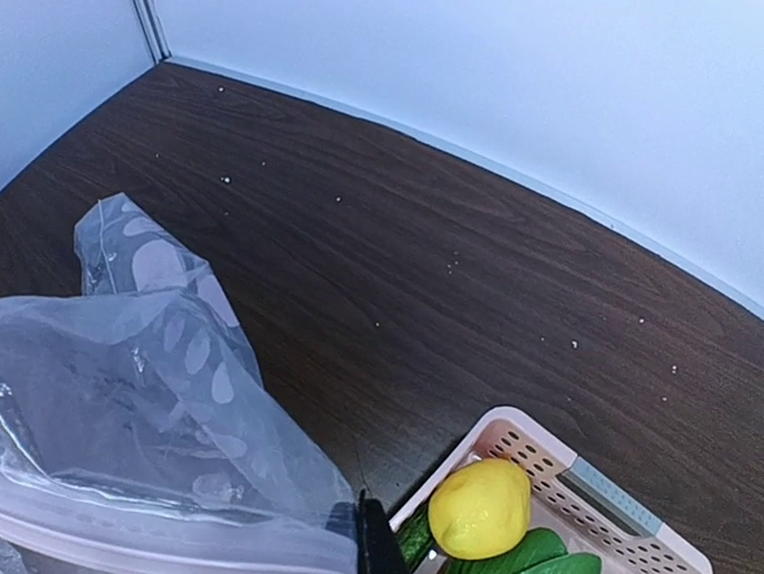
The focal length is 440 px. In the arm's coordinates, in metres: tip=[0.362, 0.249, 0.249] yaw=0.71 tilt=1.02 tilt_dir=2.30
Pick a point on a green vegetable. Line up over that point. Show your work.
Green vegetable: pixel (414, 534)
Going straight down, the gripper lands at: (373, 542)
Offset right in the picture ≈ 0.028 m
Offset up in the picture ≈ 0.004 m
Picture right, in the arm's axes = (cos(yaw), sin(yaw)) = (cos(0.71), sin(0.71)) = (0.758, 0.652)
Picture up, in the arm's axes = (-sin(yaw), cos(yaw)) = (-0.652, 0.758)
Move = offset right × picture right + offset up × picture up = 0.028 × (0.758, 0.652) + 0.004 × (-0.652, 0.758) = (0.019, 0.021) m
New position = tip + move = (0.362, 0.249) + (0.019, 0.021) = (0.381, 0.270) m
Distance to move = √(0.019² + 0.021²) = 0.028 m
Lined up before moving (within 0.02 m)? 0.028 ≥ 0.02, so no
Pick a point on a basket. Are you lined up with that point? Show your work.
Basket: pixel (650, 562)
Going straight down, the gripper lands at: (373, 542)
Offset right in the picture ≈ 0.198 m
Offset up in the picture ≈ -0.046 m
Picture right, in the arm's axes = (cos(yaw), sin(yaw)) = (cos(0.71), sin(0.71)) = (0.758, 0.652)
Picture up, in the arm's axes = (-sin(yaw), cos(yaw)) = (-0.652, 0.758)
Move = offset right × picture right + offset up × picture up = 0.198 × (0.758, 0.652) + (-0.046) × (-0.652, 0.758) = (0.180, 0.094) m
New position = tip + move = (0.362, 0.249) + (0.180, 0.094) = (0.542, 0.343) m
Distance to move = √(0.180² + 0.094²) = 0.203 m
Lined up (within 0.02 m)? 0.203 ≥ 0.02, so no
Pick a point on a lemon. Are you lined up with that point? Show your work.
Lemon: pixel (480, 507)
Going straight down, the gripper lands at: (373, 542)
Offset right in the picture ≈ 0.065 m
Offset up in the picture ≈ 0.016 m
Picture right, in the arm's axes = (cos(yaw), sin(yaw)) = (cos(0.71), sin(0.71)) = (0.758, 0.652)
Picture up, in the arm's axes = (-sin(yaw), cos(yaw)) = (-0.652, 0.758)
Move = offset right × picture right + offset up × picture up = 0.065 × (0.758, 0.652) + 0.016 × (-0.652, 0.758) = (0.039, 0.055) m
New position = tip + move = (0.362, 0.249) + (0.039, 0.055) = (0.401, 0.304) m
Distance to move = √(0.039² + 0.055²) = 0.067 m
Lined up (within 0.02 m)? 0.067 ≥ 0.02, so no
